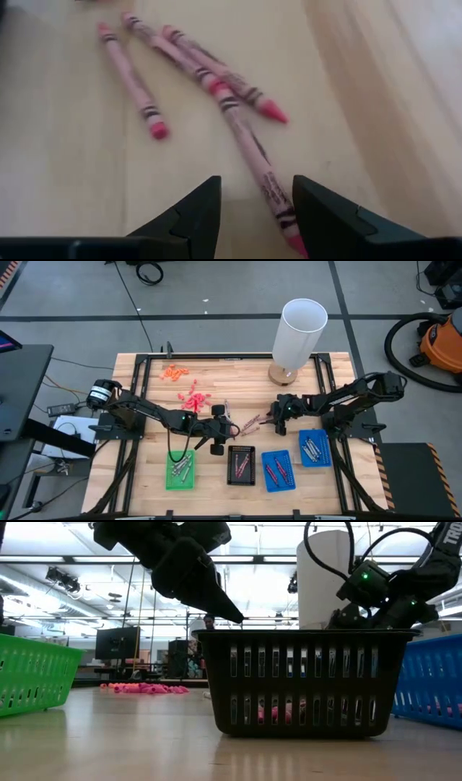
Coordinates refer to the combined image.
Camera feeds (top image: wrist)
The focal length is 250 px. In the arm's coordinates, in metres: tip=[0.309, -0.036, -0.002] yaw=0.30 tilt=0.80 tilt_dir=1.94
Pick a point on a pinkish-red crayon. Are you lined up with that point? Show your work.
Pinkish-red crayon: at (280, 213)
Where the gripper would land if lowered straight down: (260, 185)
Gap right in the image ≈ 0.009 m
Gap up in the image ≈ -0.012 m
Image right, in the arm's axes = (cos(yaw), sin(yaw)) = (cos(0.30), sin(0.30)) = (0.955, 0.296)
Image up, in the arm's axes = (-sin(yaw), cos(yaw)) = (-0.296, 0.955)
Move = gap right × image right + gap up × image up = 0.009 × (0.955, 0.296) + (-0.012) × (-0.296, 0.955) = (0.012, -0.009) m
Goal = tip + move = (0.309, -0.036) + (0.012, -0.009) = (0.321, -0.045) m
Length of the move = √(0.012² + (-0.009)²) = 0.015 m
Lined up (within 0.02 m)? 0.015 < 0.02, so yes
